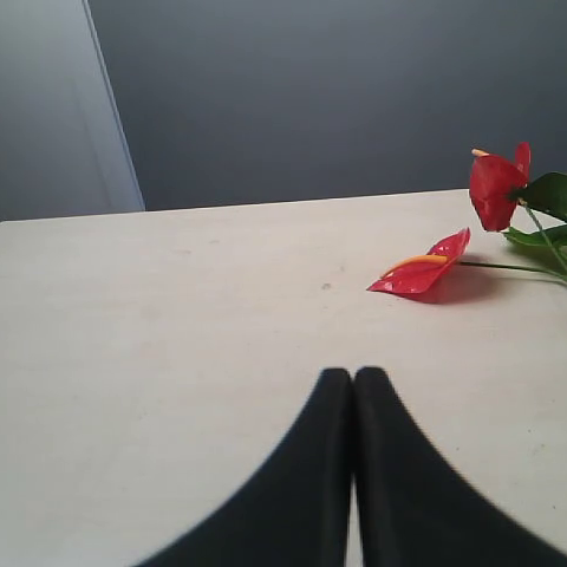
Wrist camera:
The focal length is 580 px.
**Question:** What's the straight-line gap from fingertip to the red flower seen at <416, 272>?
**Answer:** 0.399 meters

